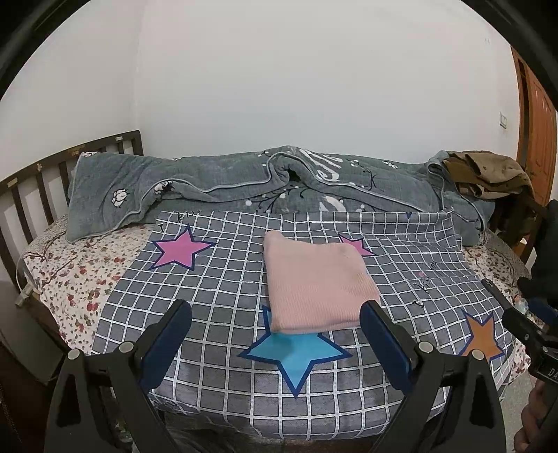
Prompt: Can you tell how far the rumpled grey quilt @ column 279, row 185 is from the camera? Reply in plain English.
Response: The rumpled grey quilt @ column 279, row 185 sits about 0.674 m away.

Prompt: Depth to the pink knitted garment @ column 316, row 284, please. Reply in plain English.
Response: Close to 0.371 m.

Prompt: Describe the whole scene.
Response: A folded pink garment lies on a grey checked sheet decorated with colourful stars, with a rumpled grey quilt pushed up behind it. A floral sheet shows at the sides, and plain white walls rise in the background. Black gripper fingers reach in from the bottom of the view.

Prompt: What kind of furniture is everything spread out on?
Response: A bed

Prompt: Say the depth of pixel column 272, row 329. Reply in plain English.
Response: That's 0.322 m.

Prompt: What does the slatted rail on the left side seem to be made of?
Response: It seems to be made of dark wood.

